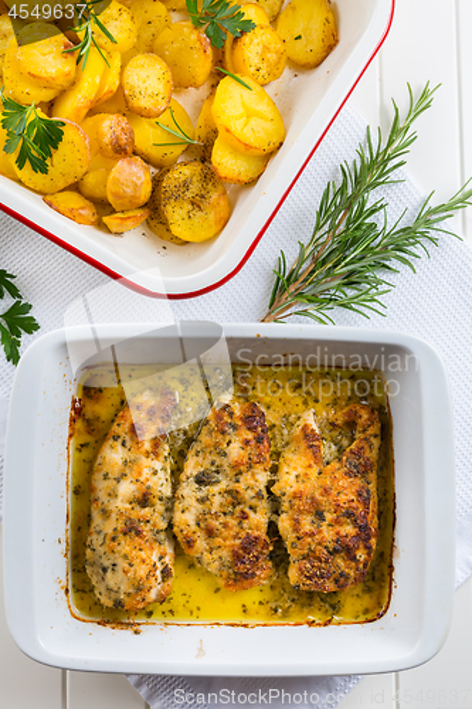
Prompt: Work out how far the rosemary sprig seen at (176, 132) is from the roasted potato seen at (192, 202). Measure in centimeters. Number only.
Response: 4.7

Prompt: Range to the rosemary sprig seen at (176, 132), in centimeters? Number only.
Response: 54.3

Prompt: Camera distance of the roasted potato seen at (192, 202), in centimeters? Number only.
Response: 53.6

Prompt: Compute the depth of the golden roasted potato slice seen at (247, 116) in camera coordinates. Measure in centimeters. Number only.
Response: 53.2

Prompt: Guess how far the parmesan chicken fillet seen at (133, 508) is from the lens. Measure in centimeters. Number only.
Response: 57.2

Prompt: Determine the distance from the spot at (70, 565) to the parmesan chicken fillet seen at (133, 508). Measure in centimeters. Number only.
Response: 6.2

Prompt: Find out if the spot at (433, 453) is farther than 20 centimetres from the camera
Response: yes

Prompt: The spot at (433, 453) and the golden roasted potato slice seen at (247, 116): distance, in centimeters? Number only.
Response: 24.4

